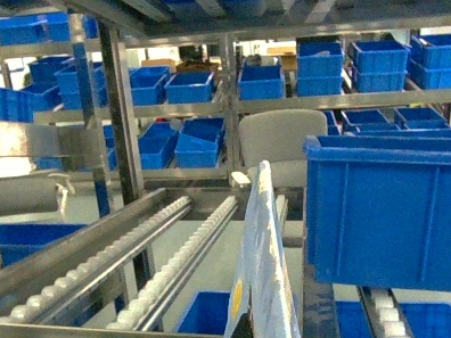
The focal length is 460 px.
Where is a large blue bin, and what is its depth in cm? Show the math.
Pixel: (434, 213)
Opposite edges: (435, 290), (443, 151)
Size in pixels = sqrt((443 - 435)^2 + (290 - 151)^2) = 139 px
True size ≈ 17.3 cm
Depth = focal length * true size / size in pixels = 460 * 17.3 / 139 = 57.3 cm
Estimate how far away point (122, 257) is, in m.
0.900
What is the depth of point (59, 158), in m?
1.124
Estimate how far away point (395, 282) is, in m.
0.573
